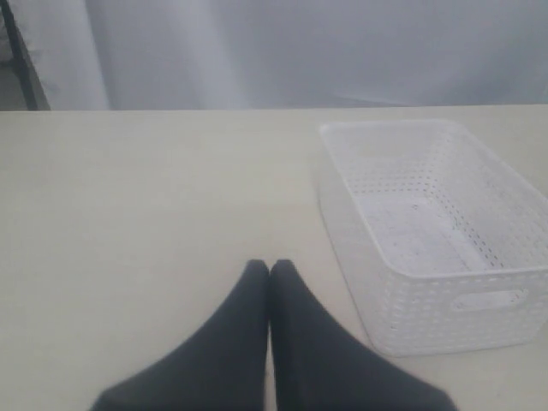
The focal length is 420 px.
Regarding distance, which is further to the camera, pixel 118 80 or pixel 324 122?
pixel 118 80

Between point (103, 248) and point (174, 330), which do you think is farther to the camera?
point (103, 248)

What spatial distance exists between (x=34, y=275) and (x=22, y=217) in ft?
0.29

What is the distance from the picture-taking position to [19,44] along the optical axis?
2.710 ft

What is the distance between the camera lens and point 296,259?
382mm

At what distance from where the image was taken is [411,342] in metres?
0.30

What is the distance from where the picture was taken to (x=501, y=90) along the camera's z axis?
33.05 inches

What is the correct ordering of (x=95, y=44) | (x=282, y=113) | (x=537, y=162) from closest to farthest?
(x=537, y=162), (x=282, y=113), (x=95, y=44)

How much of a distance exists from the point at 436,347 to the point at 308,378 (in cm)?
28.2

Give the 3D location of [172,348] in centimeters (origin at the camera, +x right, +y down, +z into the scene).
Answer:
(-7.2, 11.7, 30.5)

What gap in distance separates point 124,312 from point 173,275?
1.93 inches

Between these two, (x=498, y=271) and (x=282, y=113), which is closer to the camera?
(x=498, y=271)

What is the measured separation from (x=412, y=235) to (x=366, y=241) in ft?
0.45

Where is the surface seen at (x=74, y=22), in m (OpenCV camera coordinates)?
(-0.350, -0.289, 0.751)

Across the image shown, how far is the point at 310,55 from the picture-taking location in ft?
2.55

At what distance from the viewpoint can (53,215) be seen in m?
0.43

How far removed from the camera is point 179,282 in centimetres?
35.6

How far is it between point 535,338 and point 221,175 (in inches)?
13.21

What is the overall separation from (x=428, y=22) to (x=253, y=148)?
0.44 m

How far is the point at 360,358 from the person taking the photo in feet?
0.22

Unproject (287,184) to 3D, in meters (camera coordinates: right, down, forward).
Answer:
(0.017, -0.002, 0.483)

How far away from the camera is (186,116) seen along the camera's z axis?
0.63m

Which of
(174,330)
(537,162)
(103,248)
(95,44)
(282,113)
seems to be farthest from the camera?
(95,44)
